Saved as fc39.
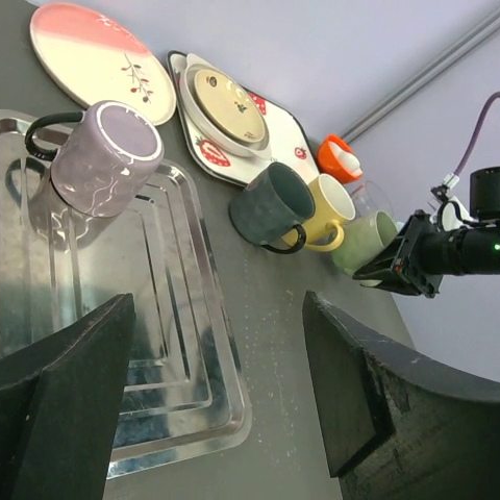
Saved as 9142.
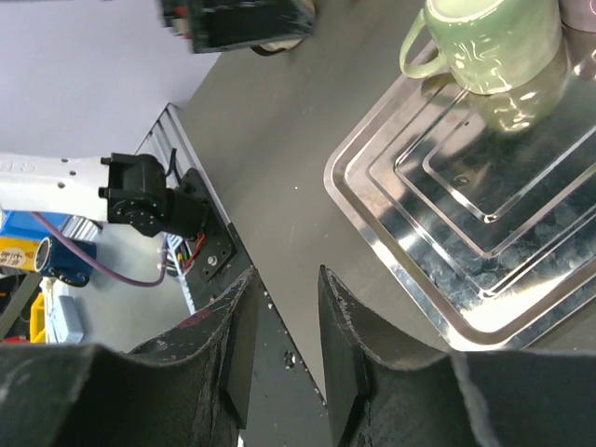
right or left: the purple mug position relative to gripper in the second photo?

right

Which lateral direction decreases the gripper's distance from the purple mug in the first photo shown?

left

